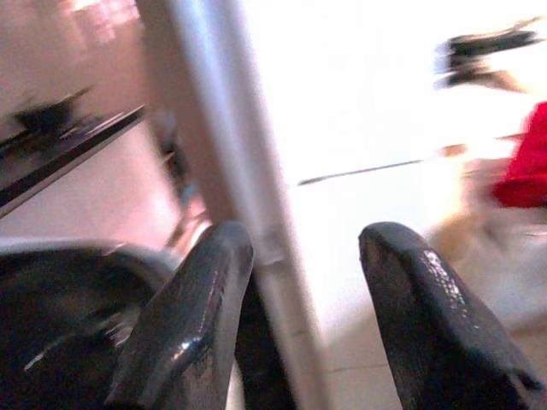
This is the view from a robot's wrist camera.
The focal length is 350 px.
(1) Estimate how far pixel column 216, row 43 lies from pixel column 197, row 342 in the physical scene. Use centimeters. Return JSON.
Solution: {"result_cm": 22.5}
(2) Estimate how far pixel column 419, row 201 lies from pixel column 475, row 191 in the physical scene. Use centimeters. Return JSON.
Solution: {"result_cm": 4.9}
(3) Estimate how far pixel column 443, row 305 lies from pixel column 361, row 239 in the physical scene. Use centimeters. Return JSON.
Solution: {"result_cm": 4.4}
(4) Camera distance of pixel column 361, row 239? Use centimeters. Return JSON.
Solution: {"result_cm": 10.5}
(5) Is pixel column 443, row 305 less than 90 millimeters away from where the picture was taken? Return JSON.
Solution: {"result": true}
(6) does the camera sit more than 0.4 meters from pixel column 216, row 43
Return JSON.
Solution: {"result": false}
